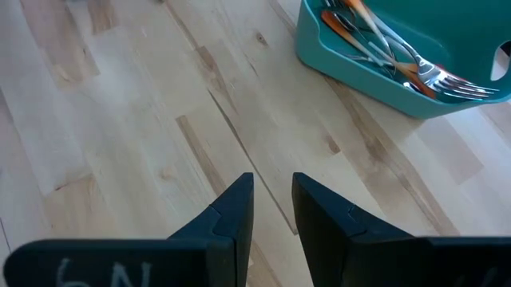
TCP correction for the silver fork: 0.167 metres right / 0.024 metres up
end effector lateral offset to the green tray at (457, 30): 0.223 metres right
fingertips to the green tray along approach axis: 0.229 metres
TCP to the silver fork along tool axis: 0.154 metres
